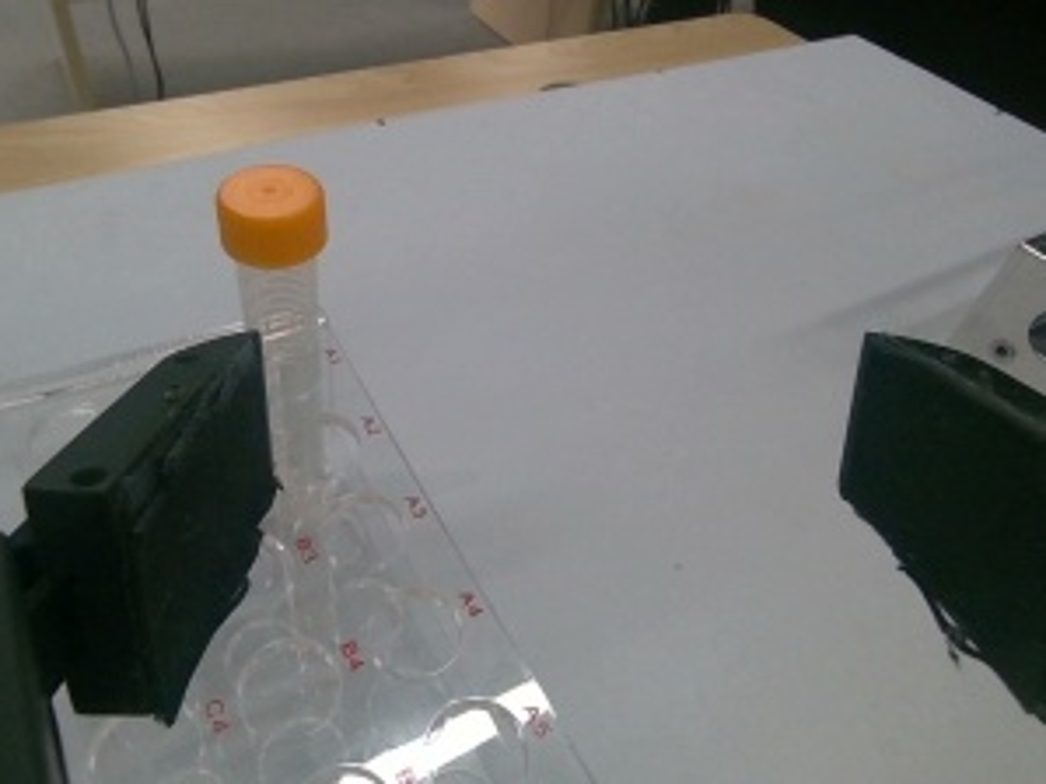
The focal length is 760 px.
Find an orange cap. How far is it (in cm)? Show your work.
Location: (271, 197)
Endpoints: (218, 217), (323, 217)
Apparent size = 323 − 218 = 105 px
Actual size ≈ 2.0 cm
Depth = focal length × actual size / apparent size = 760 × 2.0 / 105 = 14.5 cm
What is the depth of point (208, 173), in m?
0.362
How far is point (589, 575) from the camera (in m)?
0.231
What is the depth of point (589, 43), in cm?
56.2
